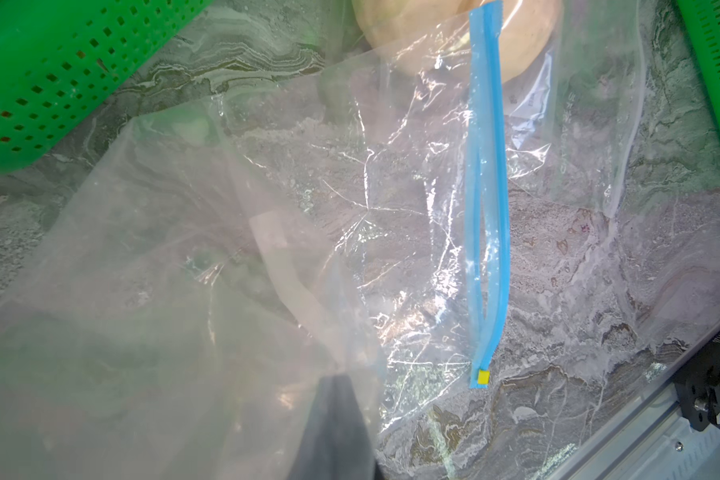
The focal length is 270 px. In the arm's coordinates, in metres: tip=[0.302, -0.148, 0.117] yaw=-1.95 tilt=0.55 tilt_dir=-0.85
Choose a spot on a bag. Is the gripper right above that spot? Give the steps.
Bag: pixel (245, 250)
Spot straight below the gripper: (297, 311)
Gap right in the picture ≈ -0.036 m
Gap up in the picture ≈ 0.043 m
Picture right, in the arm's axes = (cos(yaw), sin(yaw)) = (cos(-1.95), sin(-1.95)) = (-0.370, -0.929)
Picture up, in the arm's axes = (-sin(yaw), cos(yaw)) = (0.929, -0.370)
Move = gap right × picture right + gap up × picture up = -0.036 × (-0.370, -0.929) + 0.043 × (0.929, -0.370) = (0.053, 0.018) m
New position = tip + move = (0.302, -0.148) + (0.053, 0.018) = (0.355, -0.130) m
Length of the move = √(0.053² + 0.018²) = 0.056 m
Lined up (within 0.02 m)? 0.056 ≥ 0.02, so no
